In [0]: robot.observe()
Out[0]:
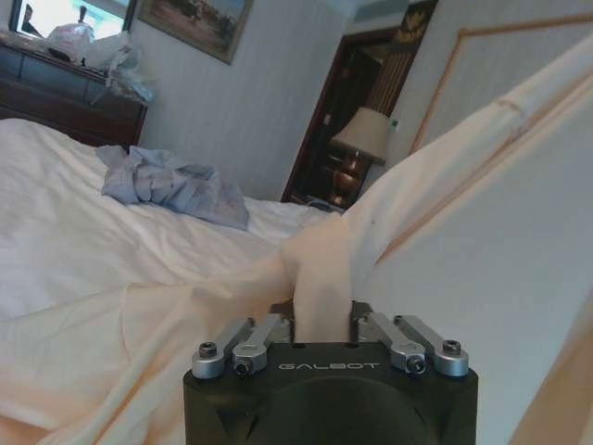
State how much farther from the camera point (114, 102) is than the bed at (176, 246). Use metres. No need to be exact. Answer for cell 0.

1.8 meters

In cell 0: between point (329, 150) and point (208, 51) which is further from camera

point (329, 150)

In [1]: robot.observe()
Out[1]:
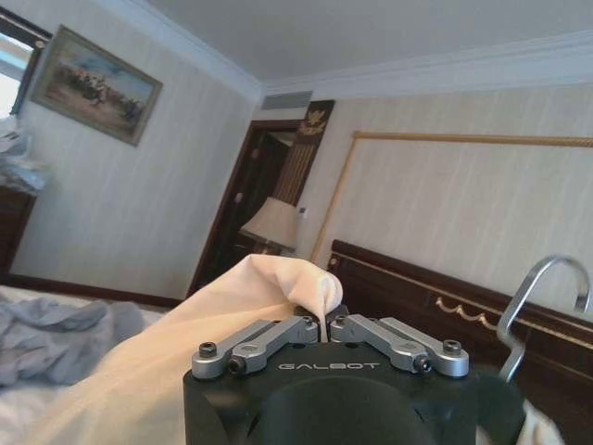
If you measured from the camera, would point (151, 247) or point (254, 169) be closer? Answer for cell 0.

point (151, 247)

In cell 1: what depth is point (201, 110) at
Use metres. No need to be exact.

3.4 meters

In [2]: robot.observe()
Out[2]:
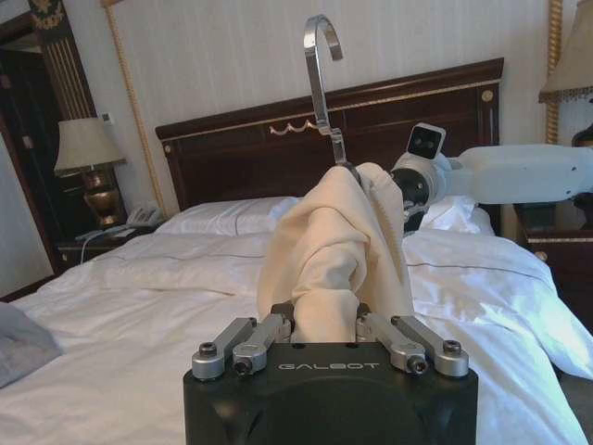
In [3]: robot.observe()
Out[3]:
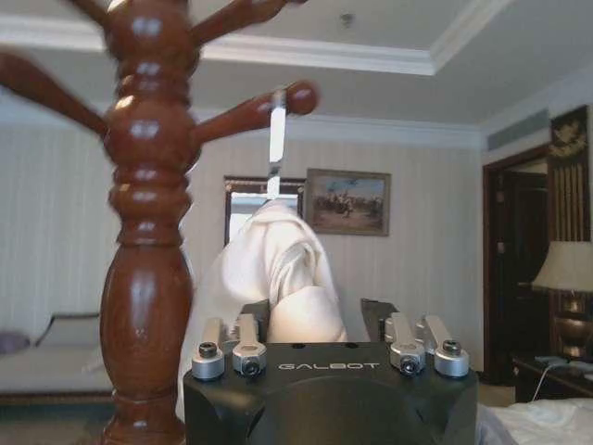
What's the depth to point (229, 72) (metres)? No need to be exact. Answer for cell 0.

3.2 meters

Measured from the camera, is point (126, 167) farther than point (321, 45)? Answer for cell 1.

yep

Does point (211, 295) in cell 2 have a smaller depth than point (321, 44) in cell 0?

yep

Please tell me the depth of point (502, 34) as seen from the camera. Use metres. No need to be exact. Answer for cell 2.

1.5 meters

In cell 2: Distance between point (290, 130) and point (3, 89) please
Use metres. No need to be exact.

2.6 meters

